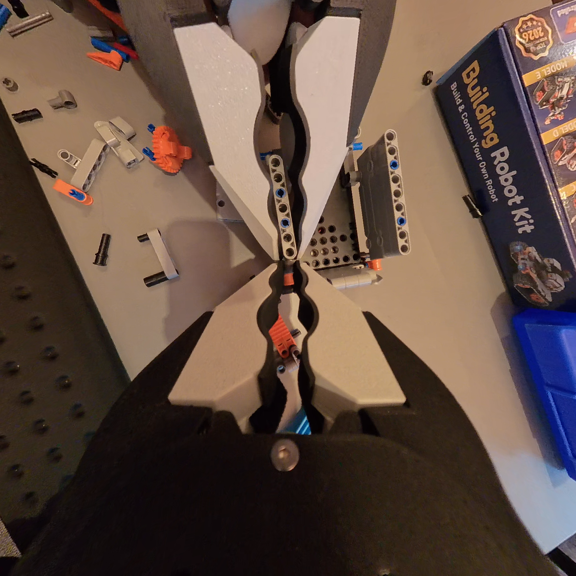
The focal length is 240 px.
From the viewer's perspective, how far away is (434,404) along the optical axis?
0.06 meters

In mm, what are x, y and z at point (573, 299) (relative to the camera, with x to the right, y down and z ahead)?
(230, 9, 195)

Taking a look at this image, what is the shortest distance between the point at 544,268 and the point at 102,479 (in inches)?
11.93

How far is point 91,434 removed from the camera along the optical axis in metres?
0.17

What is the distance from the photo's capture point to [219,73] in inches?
3.36

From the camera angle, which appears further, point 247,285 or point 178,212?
point 178,212

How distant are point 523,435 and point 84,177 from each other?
461 mm

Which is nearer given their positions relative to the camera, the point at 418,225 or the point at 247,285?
the point at 247,285

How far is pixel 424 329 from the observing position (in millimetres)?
230

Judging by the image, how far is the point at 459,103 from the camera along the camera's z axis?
208mm

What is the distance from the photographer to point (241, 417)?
0.236ft

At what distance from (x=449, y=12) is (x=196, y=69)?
11.66 inches

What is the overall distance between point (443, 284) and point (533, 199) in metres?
0.09

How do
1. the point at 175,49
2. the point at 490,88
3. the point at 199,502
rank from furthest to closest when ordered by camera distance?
the point at 490,88 > the point at 175,49 > the point at 199,502

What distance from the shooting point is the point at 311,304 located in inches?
3.87

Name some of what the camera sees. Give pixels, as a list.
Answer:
- orange-and-black connector stub [288, 277]

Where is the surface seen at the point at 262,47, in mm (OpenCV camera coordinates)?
(-11, -103, 104)

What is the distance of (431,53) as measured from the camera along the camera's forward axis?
0.23 metres
